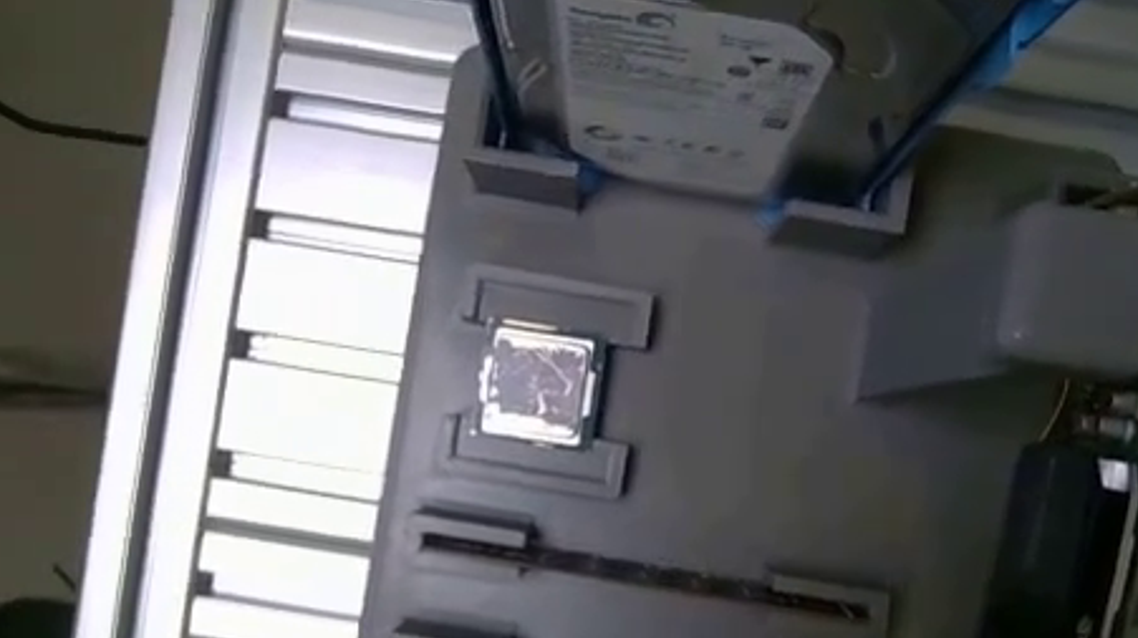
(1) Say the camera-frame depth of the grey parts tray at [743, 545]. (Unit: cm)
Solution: 32cm
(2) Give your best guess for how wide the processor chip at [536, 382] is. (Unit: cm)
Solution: 4cm
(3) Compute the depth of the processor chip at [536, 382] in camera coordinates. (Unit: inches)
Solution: 12in
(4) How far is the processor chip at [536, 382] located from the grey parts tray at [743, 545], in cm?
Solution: 8cm
